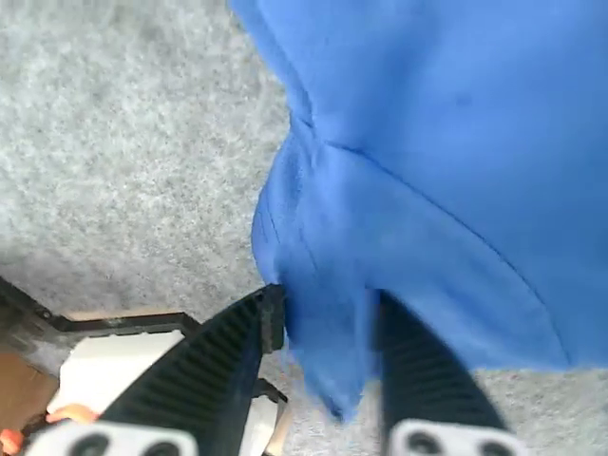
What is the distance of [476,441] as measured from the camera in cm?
7.4

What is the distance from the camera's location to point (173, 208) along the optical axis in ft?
0.518

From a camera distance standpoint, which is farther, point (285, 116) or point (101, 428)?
point (285, 116)

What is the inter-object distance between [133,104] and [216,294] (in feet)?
0.265

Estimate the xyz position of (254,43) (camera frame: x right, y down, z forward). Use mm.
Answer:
(-17, -53, 123)

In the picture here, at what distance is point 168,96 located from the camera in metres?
0.134

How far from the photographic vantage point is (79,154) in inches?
5.86

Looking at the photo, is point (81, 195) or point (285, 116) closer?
point (285, 116)

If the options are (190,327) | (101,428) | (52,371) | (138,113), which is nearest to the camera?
(101,428)

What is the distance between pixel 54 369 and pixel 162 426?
0.177m

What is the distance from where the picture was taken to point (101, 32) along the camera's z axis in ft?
0.412

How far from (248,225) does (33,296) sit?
0.361 feet

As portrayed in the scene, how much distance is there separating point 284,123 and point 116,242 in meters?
0.085

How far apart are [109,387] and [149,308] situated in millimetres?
42

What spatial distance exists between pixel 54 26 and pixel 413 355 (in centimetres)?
13.6

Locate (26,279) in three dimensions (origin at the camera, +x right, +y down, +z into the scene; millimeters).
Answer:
(-124, 22, 186)

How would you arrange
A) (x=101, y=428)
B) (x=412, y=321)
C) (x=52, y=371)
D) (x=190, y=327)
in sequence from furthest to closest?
(x=52, y=371)
(x=190, y=327)
(x=412, y=321)
(x=101, y=428)

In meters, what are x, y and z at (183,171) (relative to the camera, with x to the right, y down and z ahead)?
(-0.045, -0.020, 0.149)

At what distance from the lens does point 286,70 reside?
0.121 m

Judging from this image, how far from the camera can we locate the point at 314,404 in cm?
20.9

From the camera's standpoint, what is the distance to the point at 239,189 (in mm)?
151

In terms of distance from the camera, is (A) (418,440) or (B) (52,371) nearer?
(A) (418,440)

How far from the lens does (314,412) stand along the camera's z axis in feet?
0.701
